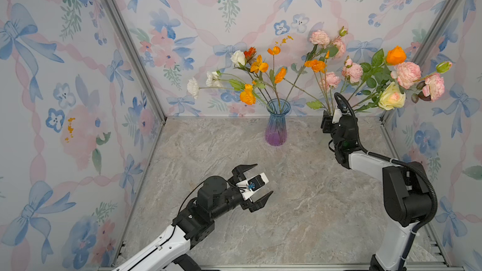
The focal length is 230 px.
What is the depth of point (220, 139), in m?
1.146
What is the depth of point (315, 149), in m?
1.109
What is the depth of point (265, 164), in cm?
105.6
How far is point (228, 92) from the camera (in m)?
1.149
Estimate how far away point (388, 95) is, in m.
0.643
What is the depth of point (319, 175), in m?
1.023
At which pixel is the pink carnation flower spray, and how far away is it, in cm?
(337, 49), 91.0 cm
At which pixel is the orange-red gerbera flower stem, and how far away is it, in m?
(249, 55), 0.883 m
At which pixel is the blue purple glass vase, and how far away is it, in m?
(275, 135), 1.083 m
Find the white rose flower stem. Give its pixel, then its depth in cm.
(238, 57), 83.8 cm
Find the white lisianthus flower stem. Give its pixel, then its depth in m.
(215, 79), 0.813 m
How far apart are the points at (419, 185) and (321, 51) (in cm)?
60.9
